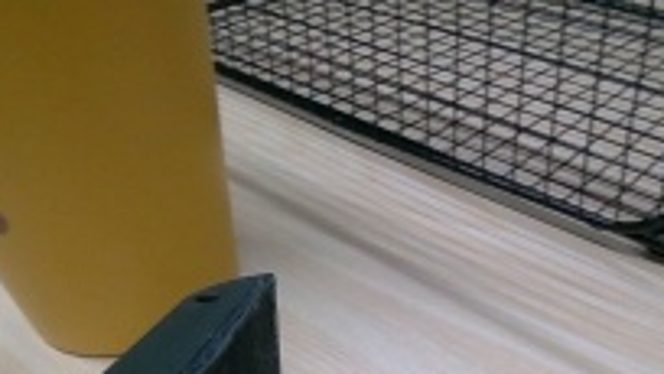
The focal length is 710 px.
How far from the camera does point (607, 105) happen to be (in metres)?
0.298

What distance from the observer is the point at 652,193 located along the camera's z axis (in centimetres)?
24.0

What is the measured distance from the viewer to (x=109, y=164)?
0.561ft

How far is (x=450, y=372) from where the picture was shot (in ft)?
0.600

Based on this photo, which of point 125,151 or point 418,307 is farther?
point 418,307

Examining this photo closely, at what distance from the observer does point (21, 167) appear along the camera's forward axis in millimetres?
167

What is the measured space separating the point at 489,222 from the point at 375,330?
64 mm

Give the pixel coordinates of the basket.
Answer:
(558, 53)

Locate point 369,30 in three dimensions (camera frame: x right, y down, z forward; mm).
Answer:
(22, -84, 398)

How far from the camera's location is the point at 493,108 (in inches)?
12.10

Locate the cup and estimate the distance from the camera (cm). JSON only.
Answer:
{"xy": [21, 102], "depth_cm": 15.8}

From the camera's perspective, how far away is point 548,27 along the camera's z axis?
38.2 cm

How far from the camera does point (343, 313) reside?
0.208m

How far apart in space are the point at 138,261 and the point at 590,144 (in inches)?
6.94

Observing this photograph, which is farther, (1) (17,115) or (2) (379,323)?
(2) (379,323)

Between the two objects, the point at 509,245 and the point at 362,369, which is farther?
the point at 509,245

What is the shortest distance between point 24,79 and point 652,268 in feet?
0.571

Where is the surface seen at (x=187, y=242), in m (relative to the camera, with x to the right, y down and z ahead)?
(-0.037, 0.015, 0.194)
